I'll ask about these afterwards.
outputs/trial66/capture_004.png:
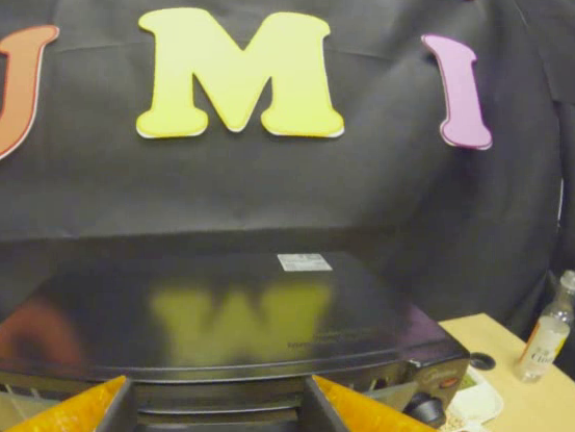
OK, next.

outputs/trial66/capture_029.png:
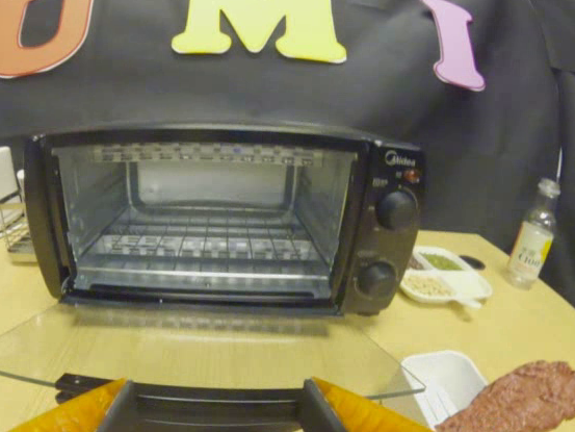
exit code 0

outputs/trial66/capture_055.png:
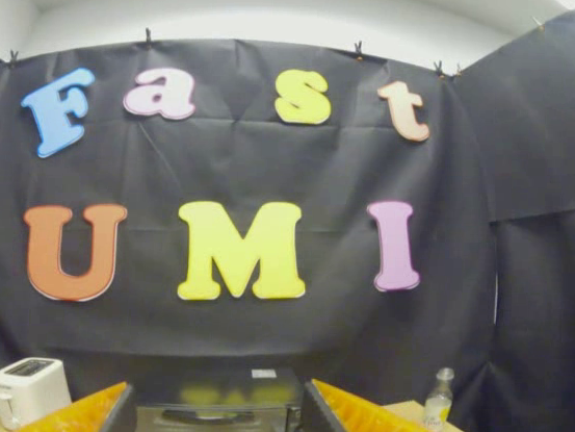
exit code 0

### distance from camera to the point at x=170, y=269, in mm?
843

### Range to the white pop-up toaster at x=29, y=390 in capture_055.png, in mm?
427

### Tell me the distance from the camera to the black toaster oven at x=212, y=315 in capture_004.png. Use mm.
214

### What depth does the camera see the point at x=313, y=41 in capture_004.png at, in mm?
557

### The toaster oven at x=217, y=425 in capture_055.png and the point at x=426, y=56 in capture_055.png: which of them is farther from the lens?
point at x=426, y=56 in capture_055.png

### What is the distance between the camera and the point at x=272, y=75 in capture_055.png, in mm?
1121

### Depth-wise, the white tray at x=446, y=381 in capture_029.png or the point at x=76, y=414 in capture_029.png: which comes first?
point at x=76, y=414 in capture_029.png

